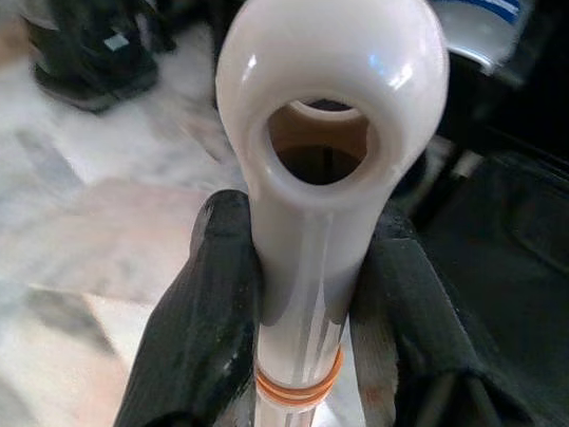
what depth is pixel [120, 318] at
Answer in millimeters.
It's about 838 mm away.
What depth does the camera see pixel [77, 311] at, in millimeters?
The depth is 836 mm.
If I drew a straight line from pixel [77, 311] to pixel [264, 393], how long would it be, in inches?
33.2 in or so.
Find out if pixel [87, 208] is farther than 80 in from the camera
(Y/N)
N
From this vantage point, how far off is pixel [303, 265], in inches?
Looks like 2.9 in.
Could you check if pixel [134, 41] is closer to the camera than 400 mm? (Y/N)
N
